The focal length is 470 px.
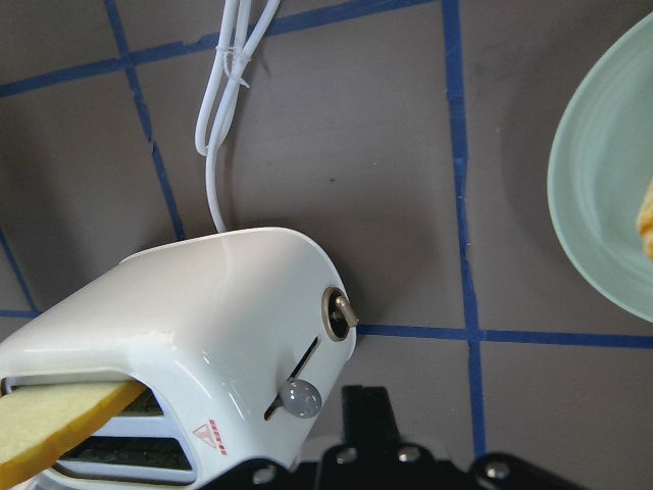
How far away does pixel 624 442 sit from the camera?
0.36 meters

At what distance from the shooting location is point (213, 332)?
0.26 m

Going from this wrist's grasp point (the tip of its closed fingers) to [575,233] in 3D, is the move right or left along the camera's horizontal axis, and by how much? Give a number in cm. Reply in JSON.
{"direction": "right", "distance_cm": 14.2}

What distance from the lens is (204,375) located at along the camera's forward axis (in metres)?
0.25

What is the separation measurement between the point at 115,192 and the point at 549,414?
414mm

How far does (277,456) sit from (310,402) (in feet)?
0.12

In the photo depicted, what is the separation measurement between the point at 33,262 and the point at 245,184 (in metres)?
0.29

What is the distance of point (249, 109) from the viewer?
35.1cm

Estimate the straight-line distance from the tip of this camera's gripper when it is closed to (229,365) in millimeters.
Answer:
115

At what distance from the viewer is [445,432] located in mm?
412

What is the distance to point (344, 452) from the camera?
11.3 centimetres

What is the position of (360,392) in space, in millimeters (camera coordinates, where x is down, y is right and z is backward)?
(49, 9, -153)

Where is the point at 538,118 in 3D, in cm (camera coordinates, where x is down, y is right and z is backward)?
(-7.5, 12.6, -28.9)

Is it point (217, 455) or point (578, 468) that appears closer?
point (217, 455)

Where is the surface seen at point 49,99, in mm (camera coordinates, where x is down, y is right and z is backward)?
(-125, -248, -411)

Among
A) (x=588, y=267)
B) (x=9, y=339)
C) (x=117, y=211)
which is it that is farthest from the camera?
(x=117, y=211)

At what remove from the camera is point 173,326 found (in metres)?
0.26

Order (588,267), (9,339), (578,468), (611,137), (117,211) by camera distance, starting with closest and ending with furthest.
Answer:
(611,137) → (588,267) → (9,339) → (578,468) → (117,211)

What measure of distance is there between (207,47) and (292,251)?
16.0 centimetres

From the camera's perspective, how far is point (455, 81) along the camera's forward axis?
296 mm

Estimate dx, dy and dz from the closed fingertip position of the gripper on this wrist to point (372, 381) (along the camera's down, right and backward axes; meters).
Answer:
(0.063, 0.025, -0.256)

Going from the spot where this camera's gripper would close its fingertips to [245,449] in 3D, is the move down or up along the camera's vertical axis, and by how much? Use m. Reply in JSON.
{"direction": "down", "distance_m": 0.052}

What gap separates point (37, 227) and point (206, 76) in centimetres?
27.2

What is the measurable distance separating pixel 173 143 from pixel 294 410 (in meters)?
0.24

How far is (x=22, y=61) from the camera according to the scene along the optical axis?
40.3 cm

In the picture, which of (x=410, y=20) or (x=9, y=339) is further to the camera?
(x=9, y=339)
